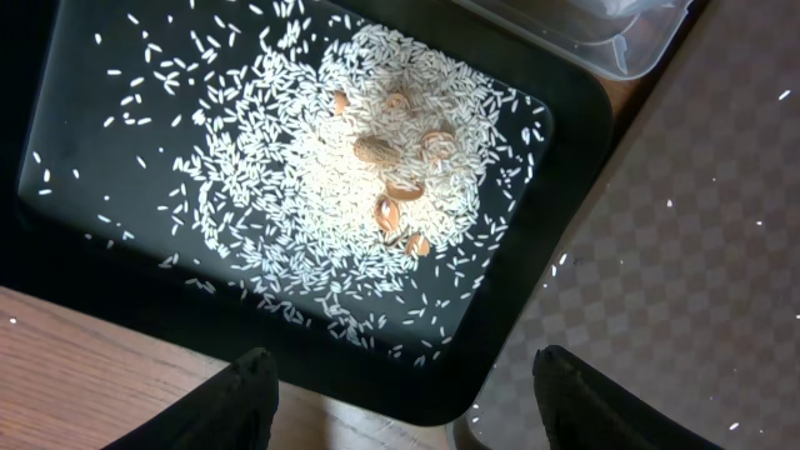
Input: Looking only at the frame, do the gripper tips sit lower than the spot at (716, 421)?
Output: no
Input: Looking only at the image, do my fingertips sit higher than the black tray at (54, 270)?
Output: no
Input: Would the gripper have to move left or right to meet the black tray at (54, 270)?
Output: left
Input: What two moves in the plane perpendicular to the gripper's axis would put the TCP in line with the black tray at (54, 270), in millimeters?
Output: left: 168 millimetres / down: 33 millimetres
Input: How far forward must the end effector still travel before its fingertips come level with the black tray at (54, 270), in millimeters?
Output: approximately 94 millimetres
